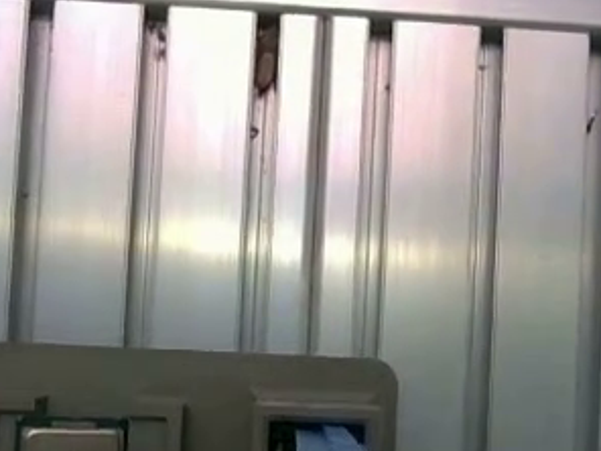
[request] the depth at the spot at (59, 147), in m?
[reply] The spot at (59, 147) is at a depth of 0.290 m.
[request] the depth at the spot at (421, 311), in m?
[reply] The spot at (421, 311) is at a depth of 0.282 m.
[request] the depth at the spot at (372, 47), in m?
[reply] The spot at (372, 47) is at a depth of 0.301 m.
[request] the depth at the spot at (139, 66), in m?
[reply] The spot at (139, 66) is at a depth of 0.295 m.
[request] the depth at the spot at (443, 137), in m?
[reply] The spot at (443, 137) is at a depth of 0.293 m.
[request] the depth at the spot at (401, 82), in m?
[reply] The spot at (401, 82) is at a depth of 0.295 m.
